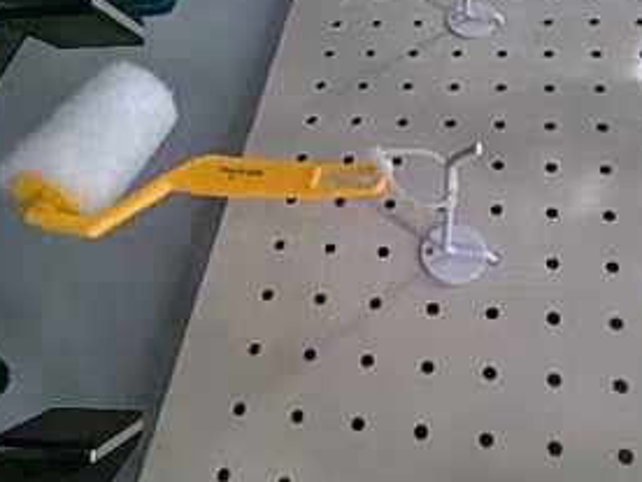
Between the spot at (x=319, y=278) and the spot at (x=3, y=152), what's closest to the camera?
the spot at (x=319, y=278)
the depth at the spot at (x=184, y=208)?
345 millimetres
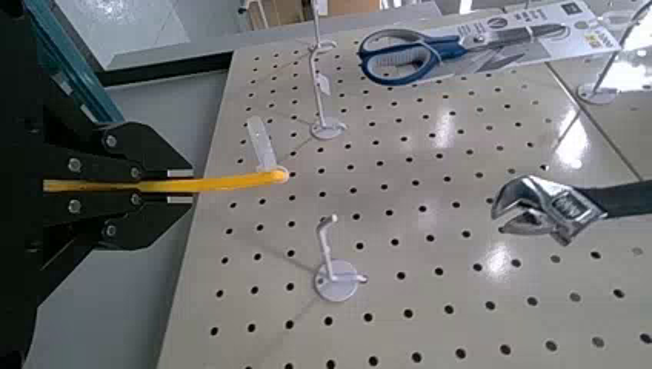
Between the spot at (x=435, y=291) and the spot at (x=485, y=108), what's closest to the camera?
the spot at (x=435, y=291)
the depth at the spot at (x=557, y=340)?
215 millimetres
